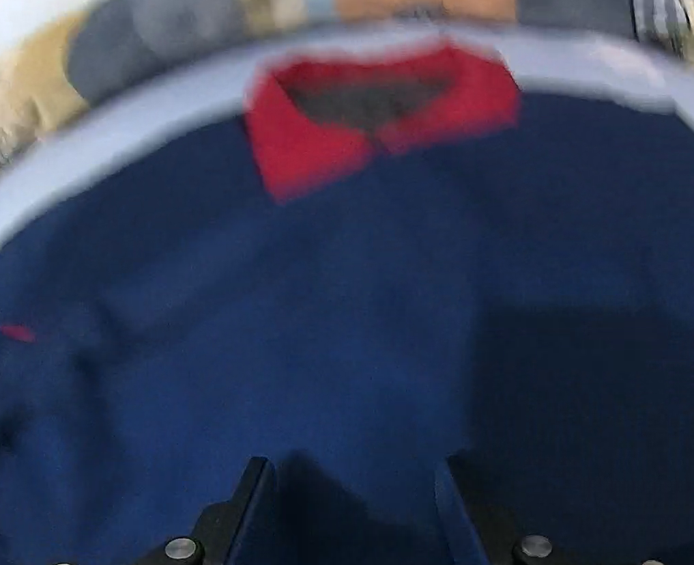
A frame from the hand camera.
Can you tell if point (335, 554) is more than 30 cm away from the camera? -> no
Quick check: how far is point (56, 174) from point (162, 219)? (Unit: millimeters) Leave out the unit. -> 224
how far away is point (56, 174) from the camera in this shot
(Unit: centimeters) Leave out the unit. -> 33.9
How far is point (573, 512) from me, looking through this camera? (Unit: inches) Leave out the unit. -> 3.8
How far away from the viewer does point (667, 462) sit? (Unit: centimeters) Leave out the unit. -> 9.7
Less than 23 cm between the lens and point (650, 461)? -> yes
